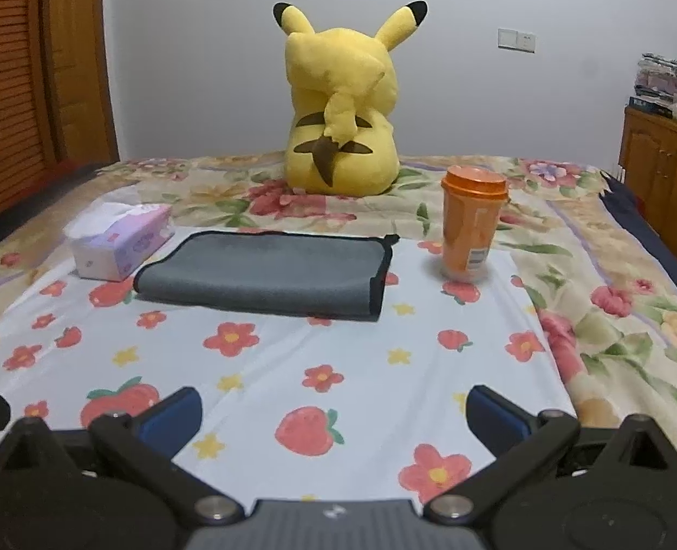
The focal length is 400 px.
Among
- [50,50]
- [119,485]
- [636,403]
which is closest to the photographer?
[119,485]

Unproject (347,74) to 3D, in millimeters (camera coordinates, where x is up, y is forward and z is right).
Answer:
(366, 669, 16)

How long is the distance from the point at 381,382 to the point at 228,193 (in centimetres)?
64.9

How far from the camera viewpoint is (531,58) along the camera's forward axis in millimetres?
1417

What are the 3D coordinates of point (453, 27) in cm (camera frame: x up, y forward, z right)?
(105.8, 141.9, 48.2)

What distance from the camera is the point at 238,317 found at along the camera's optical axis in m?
0.421

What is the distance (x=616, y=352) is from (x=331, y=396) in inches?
12.87

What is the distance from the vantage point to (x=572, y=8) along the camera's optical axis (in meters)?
1.245

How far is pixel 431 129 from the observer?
1.667 metres

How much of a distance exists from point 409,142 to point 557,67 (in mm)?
786

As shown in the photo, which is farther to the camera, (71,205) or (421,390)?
(71,205)

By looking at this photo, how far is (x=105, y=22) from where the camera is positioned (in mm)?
1509

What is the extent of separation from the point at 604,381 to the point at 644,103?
5.471 feet

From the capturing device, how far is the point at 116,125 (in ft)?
5.962

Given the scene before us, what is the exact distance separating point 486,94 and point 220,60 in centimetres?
120.1

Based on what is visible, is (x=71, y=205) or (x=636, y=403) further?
(x=71, y=205)

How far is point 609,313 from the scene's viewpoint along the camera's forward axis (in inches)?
17.84

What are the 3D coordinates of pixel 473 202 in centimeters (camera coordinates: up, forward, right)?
(8.2, 42.5, 15.0)

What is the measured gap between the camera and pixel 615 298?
485 mm

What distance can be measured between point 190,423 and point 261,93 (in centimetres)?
181.5

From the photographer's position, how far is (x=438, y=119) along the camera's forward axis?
5.371ft

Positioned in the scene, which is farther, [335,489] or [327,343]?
[327,343]

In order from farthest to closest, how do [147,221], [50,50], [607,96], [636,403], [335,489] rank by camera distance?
[607,96] → [50,50] → [147,221] → [636,403] → [335,489]
